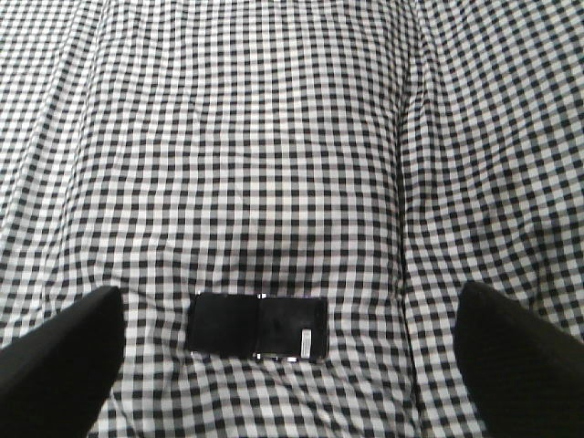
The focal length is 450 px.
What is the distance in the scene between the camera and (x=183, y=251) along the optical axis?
0.571 meters

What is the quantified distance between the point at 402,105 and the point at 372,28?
0.464ft

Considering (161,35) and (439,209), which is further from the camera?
(161,35)

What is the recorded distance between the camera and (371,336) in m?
0.535

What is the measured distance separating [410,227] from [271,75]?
314 mm

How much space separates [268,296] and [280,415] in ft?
0.456

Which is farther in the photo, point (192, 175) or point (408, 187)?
point (408, 187)

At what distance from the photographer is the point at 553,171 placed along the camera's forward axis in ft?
1.997

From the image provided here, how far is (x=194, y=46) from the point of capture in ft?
2.415

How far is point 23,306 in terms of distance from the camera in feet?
1.929

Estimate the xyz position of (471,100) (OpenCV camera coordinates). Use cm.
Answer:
(27.6, -16.4, 70.8)

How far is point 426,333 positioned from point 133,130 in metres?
0.468

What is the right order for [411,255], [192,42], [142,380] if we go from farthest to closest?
[192,42]
[411,255]
[142,380]

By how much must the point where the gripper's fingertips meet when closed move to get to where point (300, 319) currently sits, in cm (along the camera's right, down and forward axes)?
(0.8, 10.9, 43.0)

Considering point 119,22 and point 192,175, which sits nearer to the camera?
point 192,175

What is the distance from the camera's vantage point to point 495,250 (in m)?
0.629

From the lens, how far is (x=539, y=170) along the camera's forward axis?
24.41 inches

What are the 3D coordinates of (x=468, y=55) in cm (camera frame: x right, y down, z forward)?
(28.1, -24.4, 73.2)

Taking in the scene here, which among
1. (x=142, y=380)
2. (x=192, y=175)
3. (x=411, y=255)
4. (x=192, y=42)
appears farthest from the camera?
(x=192, y=42)

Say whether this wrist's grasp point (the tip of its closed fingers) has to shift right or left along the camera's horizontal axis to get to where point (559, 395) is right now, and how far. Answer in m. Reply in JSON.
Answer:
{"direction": "right", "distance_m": 0.043}

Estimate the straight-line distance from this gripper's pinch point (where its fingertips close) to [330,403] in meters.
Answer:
0.414

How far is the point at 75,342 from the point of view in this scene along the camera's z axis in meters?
0.095

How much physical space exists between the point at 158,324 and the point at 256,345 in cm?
12.4

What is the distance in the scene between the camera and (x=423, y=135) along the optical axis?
0.714 m

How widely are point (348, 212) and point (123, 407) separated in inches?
13.20

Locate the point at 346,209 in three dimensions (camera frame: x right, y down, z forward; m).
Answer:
(0.068, 0.005, 0.589)

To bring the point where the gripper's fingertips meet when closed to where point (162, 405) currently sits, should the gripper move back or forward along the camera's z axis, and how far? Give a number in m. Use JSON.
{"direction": "forward", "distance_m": 0.360}
